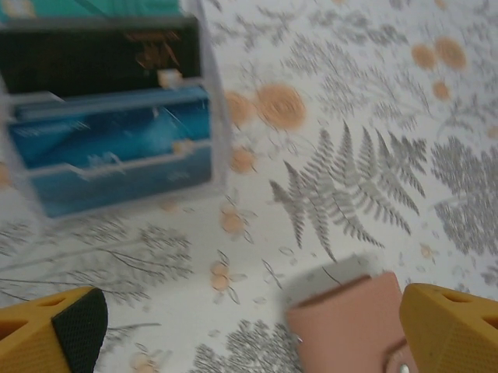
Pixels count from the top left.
Q1. So in this frame, is the gripper off to the right or the left of the teal credit card at <144, 11>?
1: right
2: left
A1. 1: right

Q2. Quick one: is the gripper right or left of the leather at <346, 328> in the frame?
1: right
2: left
A2. 2: left

Q3. Which vertical direction in the image is the teal credit card at <144, 11> from the leather at <346, 328>? Choose up or down.
1: up
2: down
A3. 1: up

